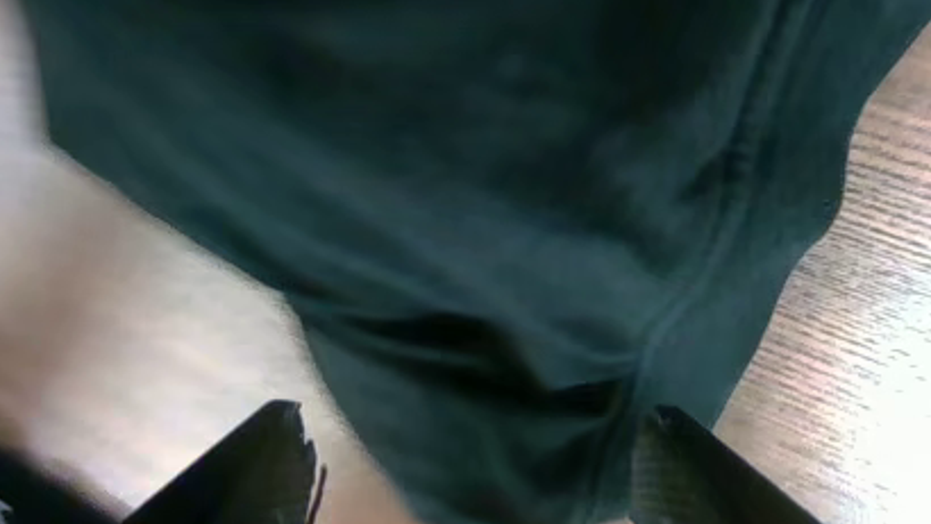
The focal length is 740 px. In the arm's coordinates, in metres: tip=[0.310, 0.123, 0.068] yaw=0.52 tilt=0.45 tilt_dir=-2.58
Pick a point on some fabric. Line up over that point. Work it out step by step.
Fabric: at (480, 17)
Spot straight below the gripper: (604, 231)
Gap right in the picture ≈ -0.029 m
Gap up in the picture ≈ 0.038 m
Picture right, in the arm's axes = (cos(yaw), sin(yaw)) = (cos(0.52), sin(0.52)) = (0.868, 0.497)
Picture up, in the arm's axes = (-sin(yaw), cos(yaw)) = (-0.497, 0.868)
Move = gap right × picture right + gap up × picture up = -0.029 × (0.868, 0.497) + 0.038 × (-0.497, 0.868) = (-0.044, 0.019) m
Goal = tip + move = (0.310, 0.123) + (-0.044, 0.019) = (0.266, 0.142) m
Distance to move = √((-0.044)² + 0.019²) = 0.048 m
Lined up before moving (within 0.02 m)? 0.048 ≥ 0.02, so no
